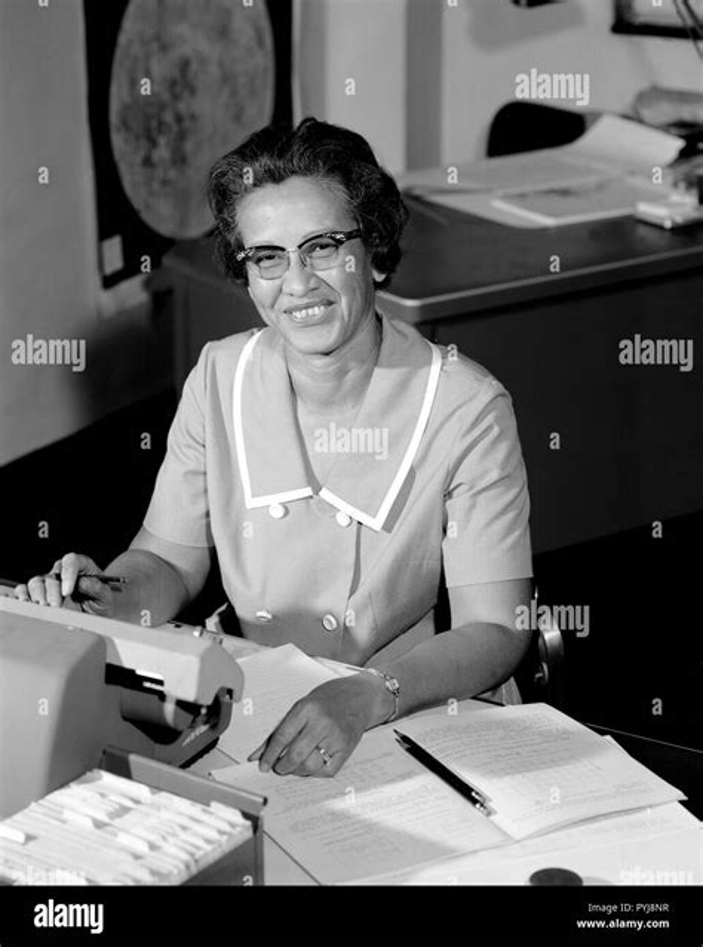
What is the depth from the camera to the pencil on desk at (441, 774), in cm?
160.5
